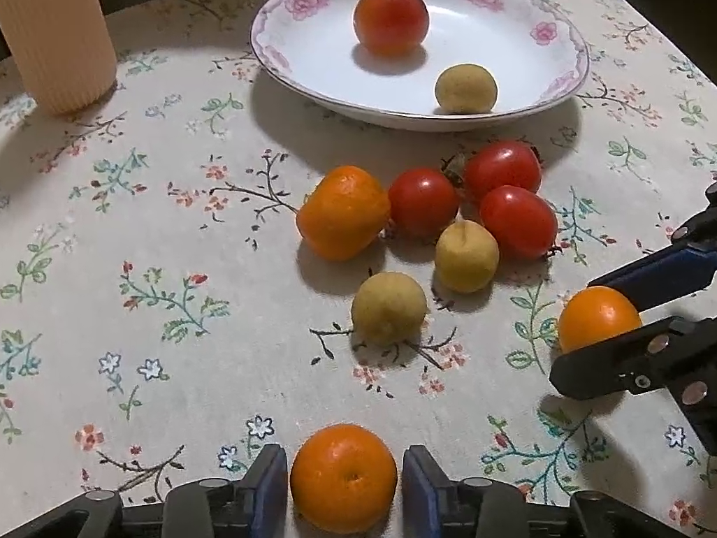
what is distance of the mandarin to the camera
[inches] Number only.

5.5

What would you say the width of the mandarin is in inches? Number only.

1.2

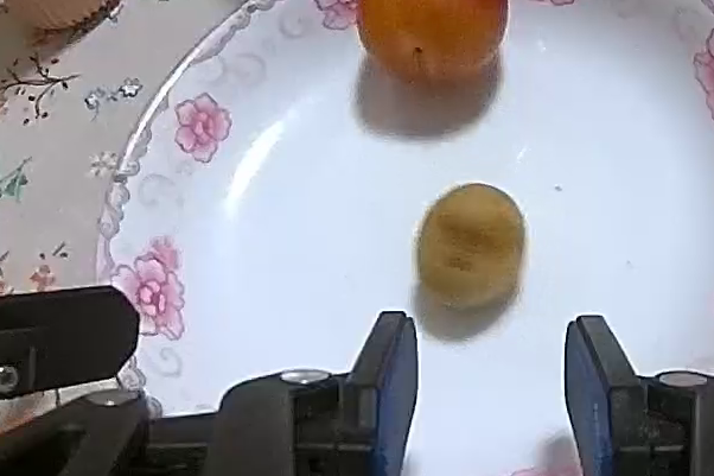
what is distance of the round red-orange fruit at pixel column 435, row 11 to the camera
[inches] Number only.

9.0

What would you say the width of the small tan fruit at pixel column 471, row 246 is in inches? Number only.

1.0

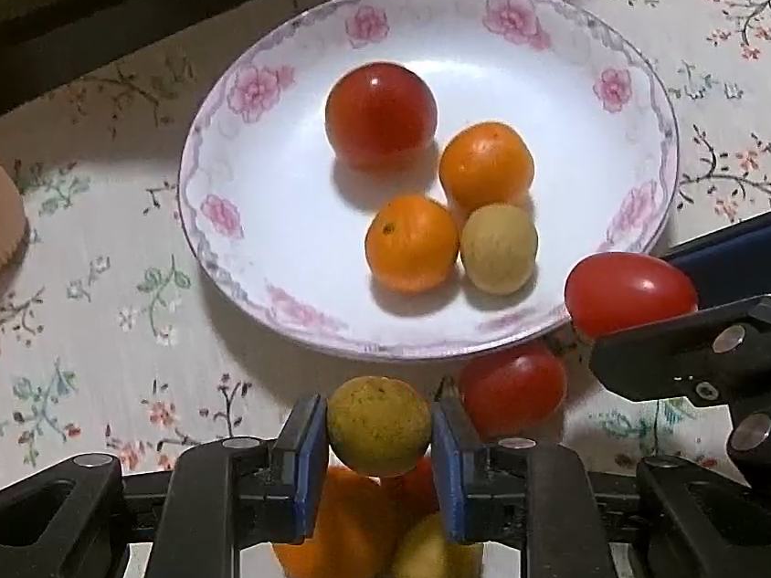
what is distance of the tomato to the camera
[inches] Number only.

9.5

What would you say the width of the tomato is in inches? Number only.

1.7

